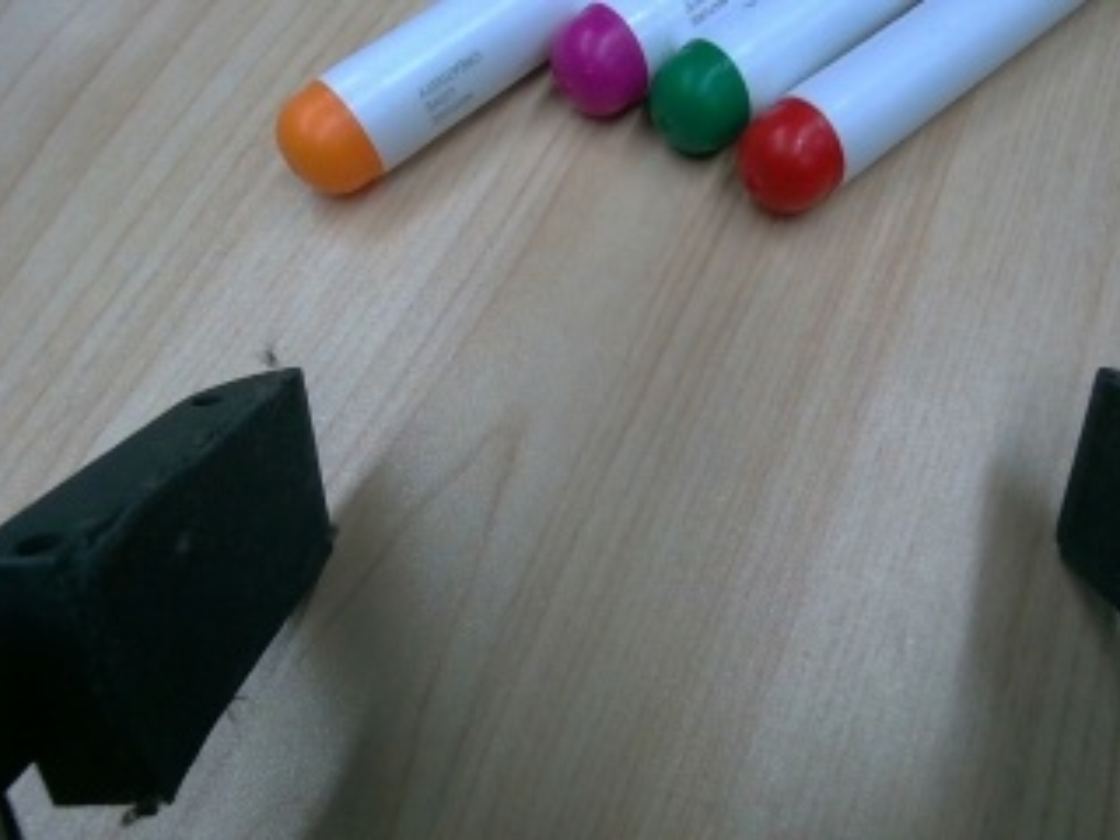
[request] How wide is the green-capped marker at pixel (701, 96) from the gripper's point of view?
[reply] 1.3 cm
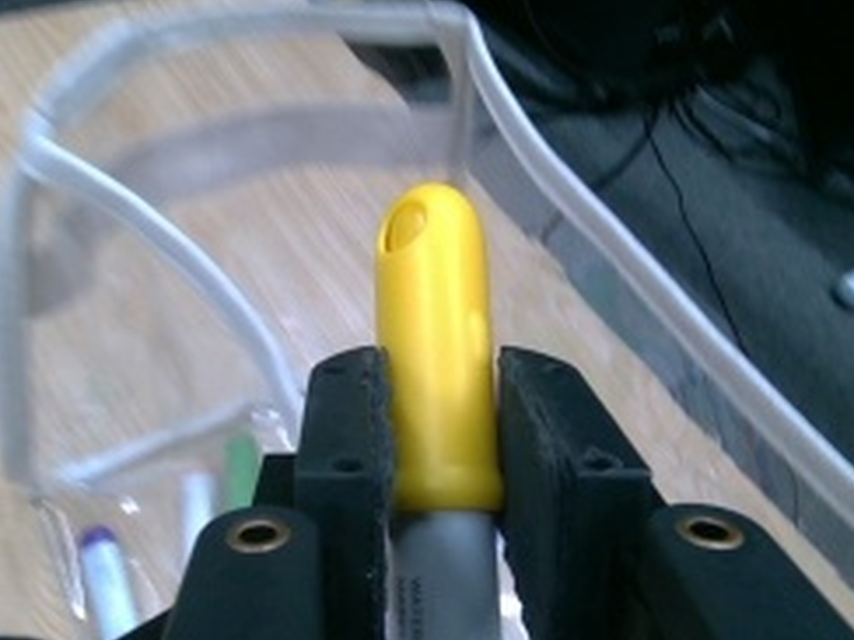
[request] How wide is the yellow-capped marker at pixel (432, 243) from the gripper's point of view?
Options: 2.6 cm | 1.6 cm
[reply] 1.6 cm
